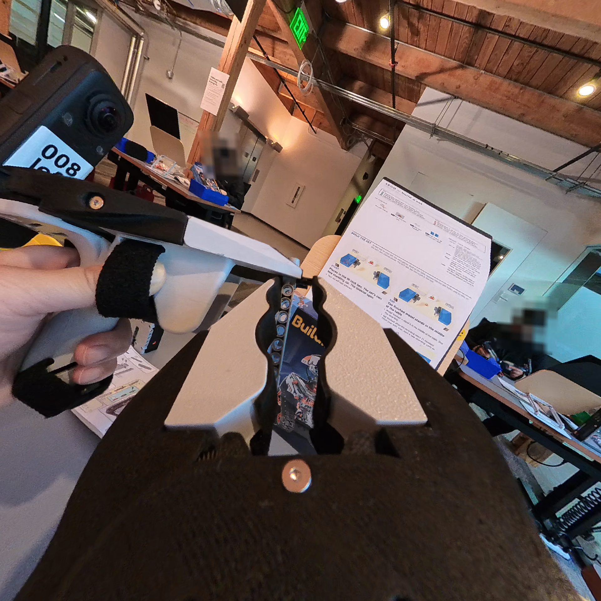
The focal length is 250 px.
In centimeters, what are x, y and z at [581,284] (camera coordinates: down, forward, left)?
(-20.1, 321.2, -358.2)

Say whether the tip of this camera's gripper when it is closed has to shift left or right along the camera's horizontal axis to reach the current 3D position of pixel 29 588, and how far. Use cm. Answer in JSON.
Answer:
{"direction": "left", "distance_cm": 4.2}

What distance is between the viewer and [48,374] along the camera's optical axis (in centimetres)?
12.9

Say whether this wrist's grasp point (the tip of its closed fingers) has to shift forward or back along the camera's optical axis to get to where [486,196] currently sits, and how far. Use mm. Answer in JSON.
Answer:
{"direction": "forward", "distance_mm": 3623}

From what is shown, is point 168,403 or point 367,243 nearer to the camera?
point 168,403

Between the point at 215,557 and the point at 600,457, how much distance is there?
2167 millimetres

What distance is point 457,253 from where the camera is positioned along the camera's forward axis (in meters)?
0.505

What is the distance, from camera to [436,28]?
2.878 metres

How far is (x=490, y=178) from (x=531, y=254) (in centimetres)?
126.5

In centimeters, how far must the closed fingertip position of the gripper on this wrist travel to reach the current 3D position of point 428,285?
41.6

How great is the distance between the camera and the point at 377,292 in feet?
1.618

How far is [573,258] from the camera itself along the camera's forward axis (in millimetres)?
3557

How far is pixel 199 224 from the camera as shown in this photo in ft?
0.405

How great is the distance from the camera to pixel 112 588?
0.124 feet

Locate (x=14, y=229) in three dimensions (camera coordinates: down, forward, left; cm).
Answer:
(-4.2, 14.8, 16.7)

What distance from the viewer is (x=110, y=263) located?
0.375 feet

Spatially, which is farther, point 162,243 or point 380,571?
point 162,243

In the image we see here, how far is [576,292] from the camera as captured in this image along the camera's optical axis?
3.245 meters

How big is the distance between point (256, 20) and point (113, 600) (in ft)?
13.939

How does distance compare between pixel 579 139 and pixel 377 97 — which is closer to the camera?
pixel 579 139

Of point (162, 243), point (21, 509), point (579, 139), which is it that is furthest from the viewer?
point (579, 139)

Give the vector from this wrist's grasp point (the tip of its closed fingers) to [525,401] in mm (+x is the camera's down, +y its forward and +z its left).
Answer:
(633, 1390, -1378)

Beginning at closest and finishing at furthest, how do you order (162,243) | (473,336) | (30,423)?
1. (162,243)
2. (30,423)
3. (473,336)

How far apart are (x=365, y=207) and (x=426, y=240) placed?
0.140 m

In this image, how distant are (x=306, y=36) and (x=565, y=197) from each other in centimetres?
413.0

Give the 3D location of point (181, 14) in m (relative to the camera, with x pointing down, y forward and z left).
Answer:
(-5.521, 4.863, 2.297)

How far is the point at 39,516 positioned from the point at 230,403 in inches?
13.08
